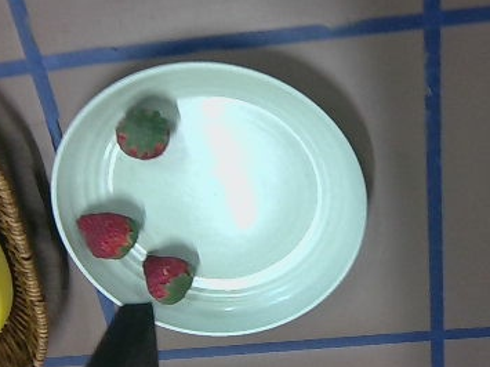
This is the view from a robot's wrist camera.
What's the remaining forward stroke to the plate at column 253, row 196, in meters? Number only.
0.257
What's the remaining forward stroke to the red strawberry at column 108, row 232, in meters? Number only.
0.240
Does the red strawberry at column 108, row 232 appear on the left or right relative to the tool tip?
left
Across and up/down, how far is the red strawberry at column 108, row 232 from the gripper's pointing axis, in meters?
left: 0.140, down: 0.058
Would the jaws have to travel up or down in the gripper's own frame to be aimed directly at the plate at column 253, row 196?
down
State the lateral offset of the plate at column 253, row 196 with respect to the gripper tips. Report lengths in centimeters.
left: 4.9
